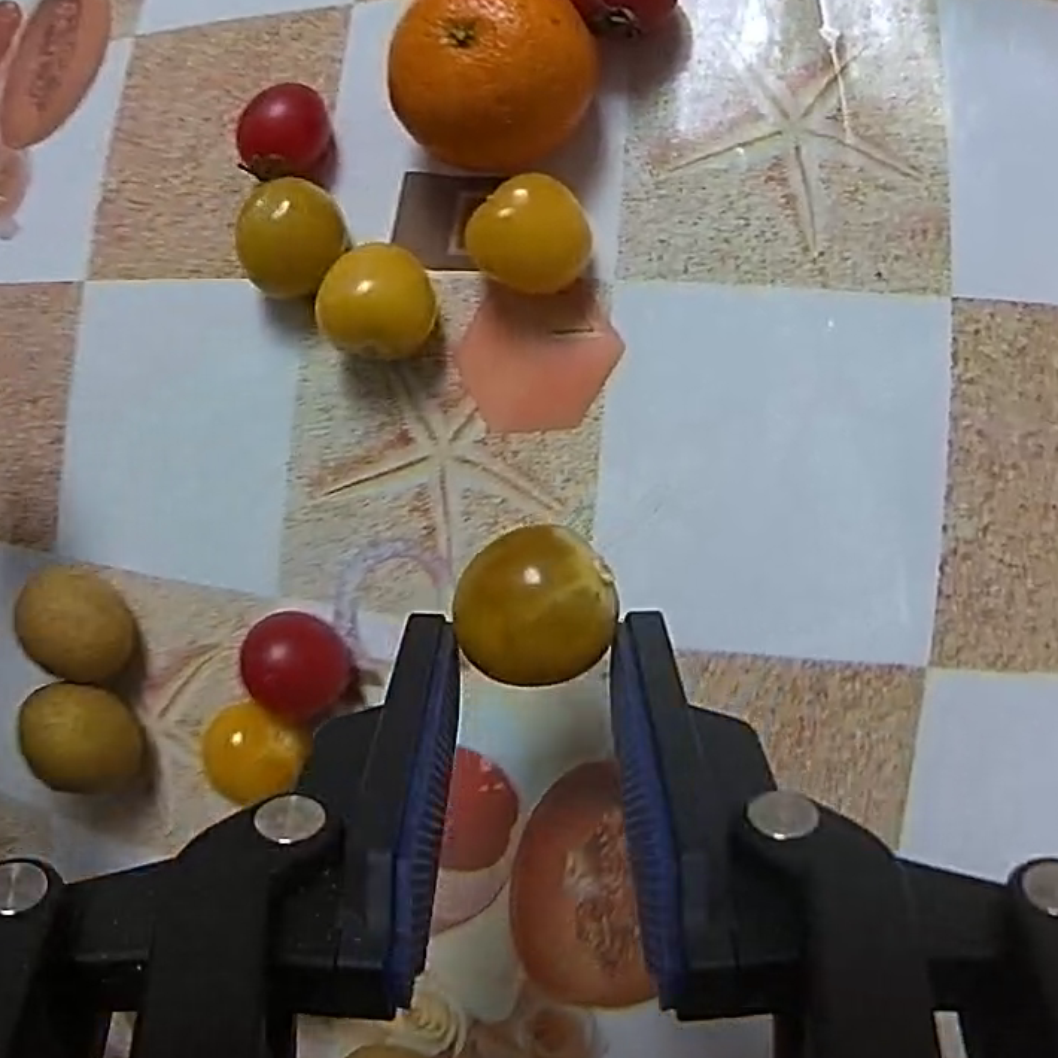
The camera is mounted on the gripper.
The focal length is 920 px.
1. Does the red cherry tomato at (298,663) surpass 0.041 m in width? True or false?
false
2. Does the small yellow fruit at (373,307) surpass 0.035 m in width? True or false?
false
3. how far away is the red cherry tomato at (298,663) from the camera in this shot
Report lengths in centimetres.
15.9
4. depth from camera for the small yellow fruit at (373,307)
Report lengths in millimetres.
162
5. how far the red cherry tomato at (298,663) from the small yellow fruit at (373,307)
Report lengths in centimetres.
6.6
